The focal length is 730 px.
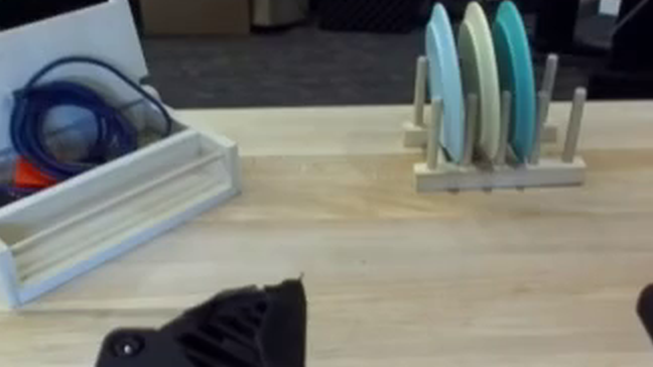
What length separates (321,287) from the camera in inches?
17.96

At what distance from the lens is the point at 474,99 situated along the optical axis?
1.680ft

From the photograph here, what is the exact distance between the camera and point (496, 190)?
1.801 feet

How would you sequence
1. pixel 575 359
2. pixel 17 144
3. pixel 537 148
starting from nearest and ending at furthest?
1. pixel 575 359
2. pixel 17 144
3. pixel 537 148

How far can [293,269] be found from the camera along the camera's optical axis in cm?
47.0

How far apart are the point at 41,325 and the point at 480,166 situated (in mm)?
322

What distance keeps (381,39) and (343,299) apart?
2.824m

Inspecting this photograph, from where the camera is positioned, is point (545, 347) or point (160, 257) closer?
point (545, 347)

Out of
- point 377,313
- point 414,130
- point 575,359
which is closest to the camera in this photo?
point 575,359

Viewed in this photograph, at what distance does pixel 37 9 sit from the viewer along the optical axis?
3136 millimetres

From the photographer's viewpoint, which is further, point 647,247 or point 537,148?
point 537,148

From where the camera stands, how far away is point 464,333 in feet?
1.380

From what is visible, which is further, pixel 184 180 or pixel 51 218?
pixel 184 180

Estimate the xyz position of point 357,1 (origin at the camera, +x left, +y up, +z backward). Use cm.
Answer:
(-13.4, 78.5, -326.2)

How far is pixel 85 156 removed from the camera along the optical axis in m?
0.546

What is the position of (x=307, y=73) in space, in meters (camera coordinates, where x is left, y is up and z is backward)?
(0.075, 0.424, -2.901)

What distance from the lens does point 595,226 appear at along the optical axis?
0.511 m

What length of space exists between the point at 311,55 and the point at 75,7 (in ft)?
3.362

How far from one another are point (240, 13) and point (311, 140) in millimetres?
2659

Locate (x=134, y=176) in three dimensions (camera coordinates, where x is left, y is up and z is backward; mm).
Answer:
(133, 5, -507)

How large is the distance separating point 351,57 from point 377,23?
0.364 metres

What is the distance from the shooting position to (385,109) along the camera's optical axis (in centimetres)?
66.3

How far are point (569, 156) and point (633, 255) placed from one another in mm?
95
